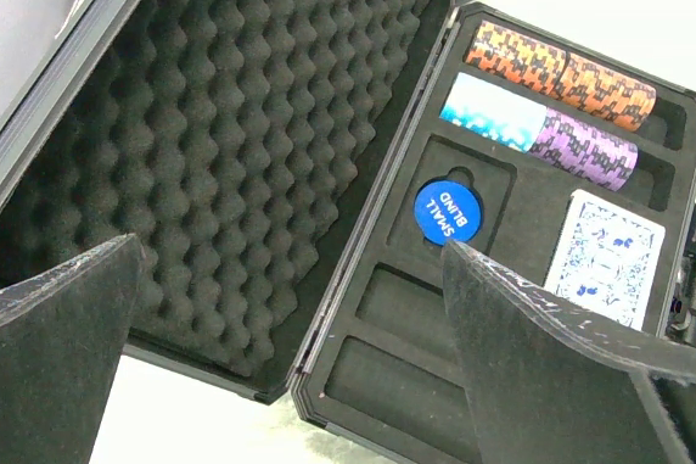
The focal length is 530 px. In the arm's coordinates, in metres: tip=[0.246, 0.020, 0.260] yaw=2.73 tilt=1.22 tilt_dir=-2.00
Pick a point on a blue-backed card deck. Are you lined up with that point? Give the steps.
Blue-backed card deck: pixel (607, 246)
Where the gripper would land, going straight down: (281, 316)
Error right in the image ≈ 0.218 m
Error up in the image ≈ 0.049 m
Image right, in the arm's axes = (cos(yaw), sin(yaw)) = (cos(2.73), sin(2.73)) = (-0.916, 0.400)
Image up, in the arm's axes = (-sin(yaw), cos(yaw)) = (-0.400, -0.916)
Move = error right × image right + error up × image up = 0.218 × (-0.916, 0.400) + 0.049 × (-0.400, -0.916) = (-0.219, 0.042) m
Goal = tip + move = (0.246, 0.020) + (-0.219, 0.042) = (0.027, 0.062) m
Length of the move = √((-0.219)² + 0.042²) = 0.223 m
Lined up (within 0.02 m)? 0.223 ≥ 0.02, so no
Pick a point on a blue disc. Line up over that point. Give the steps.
Blue disc: pixel (447, 206)
Where the gripper would land, going straight down: (281, 316)
Error right in the image ≈ 0.117 m
Error up in the image ≈ 0.082 m
Image right, in the arm's axes = (cos(yaw), sin(yaw)) = (cos(2.73), sin(2.73)) = (-0.916, 0.400)
Image up, in the arm's axes = (-sin(yaw), cos(yaw)) = (-0.400, -0.916)
Move = error right × image right + error up × image up = 0.117 × (-0.916, 0.400) + 0.082 × (-0.400, -0.916) = (-0.140, -0.028) m
Goal = tip + move = (0.246, 0.020) + (-0.140, -0.028) = (0.106, -0.008) m
Length of the move = √((-0.140)² + (-0.028)²) = 0.143 m
Already lined up (within 0.02 m)? 0.143 ≥ 0.02, so no
